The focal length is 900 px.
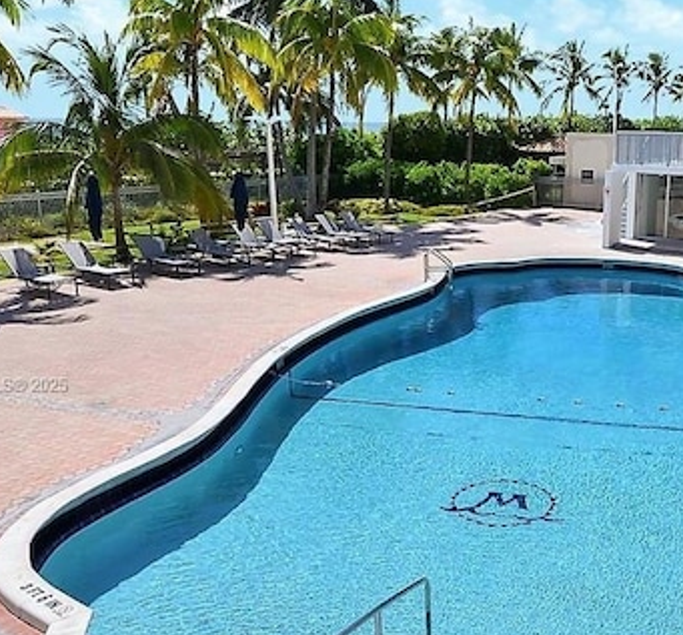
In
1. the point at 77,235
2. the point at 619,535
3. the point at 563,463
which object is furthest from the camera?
the point at 77,235

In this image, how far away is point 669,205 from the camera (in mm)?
26943

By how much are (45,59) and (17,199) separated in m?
7.64

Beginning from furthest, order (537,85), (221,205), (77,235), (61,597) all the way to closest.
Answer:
1. (537,85)
2. (77,235)
3. (221,205)
4. (61,597)

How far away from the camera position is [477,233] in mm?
30481

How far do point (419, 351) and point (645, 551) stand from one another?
873 centimetres

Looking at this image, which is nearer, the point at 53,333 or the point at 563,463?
the point at 563,463

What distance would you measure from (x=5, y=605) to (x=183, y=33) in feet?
63.3

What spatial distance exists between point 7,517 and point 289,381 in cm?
626

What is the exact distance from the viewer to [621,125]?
54578 millimetres

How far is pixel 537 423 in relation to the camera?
42.4 feet

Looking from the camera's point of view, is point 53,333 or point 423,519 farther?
point 53,333

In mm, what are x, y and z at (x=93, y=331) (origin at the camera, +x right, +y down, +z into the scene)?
(-4556, 294, 17448)

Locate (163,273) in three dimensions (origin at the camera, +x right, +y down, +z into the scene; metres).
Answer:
(-4.40, -1.07, 23.47)

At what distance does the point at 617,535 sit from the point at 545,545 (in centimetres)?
86

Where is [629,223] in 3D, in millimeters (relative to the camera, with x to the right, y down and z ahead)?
(8858, -2909, 27011)

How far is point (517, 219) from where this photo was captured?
34.2 metres

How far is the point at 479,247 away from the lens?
89.5 ft

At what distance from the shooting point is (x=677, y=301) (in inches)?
856

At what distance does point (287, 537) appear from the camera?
989cm

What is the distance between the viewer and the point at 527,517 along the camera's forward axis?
997cm

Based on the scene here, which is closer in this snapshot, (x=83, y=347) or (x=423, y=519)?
(x=423, y=519)

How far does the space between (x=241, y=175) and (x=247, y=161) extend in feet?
29.1
